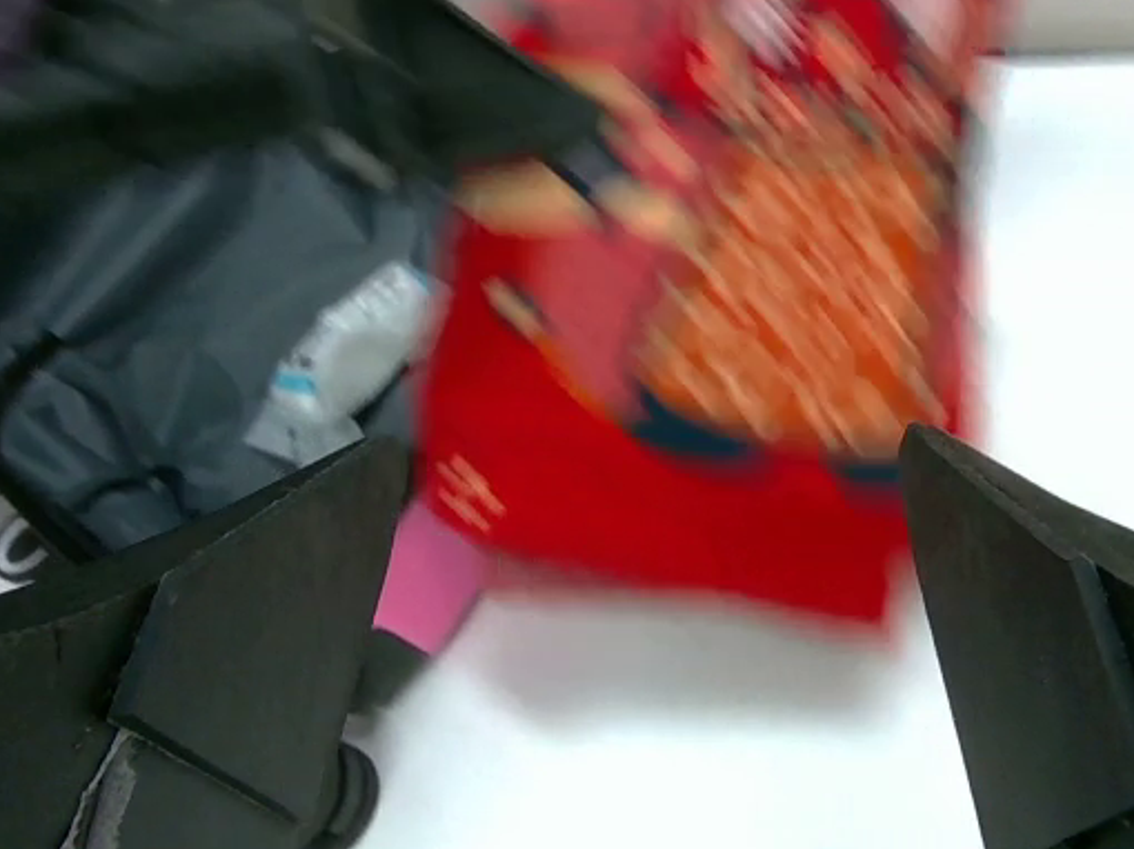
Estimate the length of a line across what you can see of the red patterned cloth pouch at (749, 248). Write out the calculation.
True size ≈ 18.1 cm
Endpoints: (460, 204), (966, 282)
Size in pixels = sqrt((966 - 460)^2 + (282 - 204)^2) = 512 px
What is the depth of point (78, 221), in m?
0.686
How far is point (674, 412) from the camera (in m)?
0.273
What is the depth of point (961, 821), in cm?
33.5
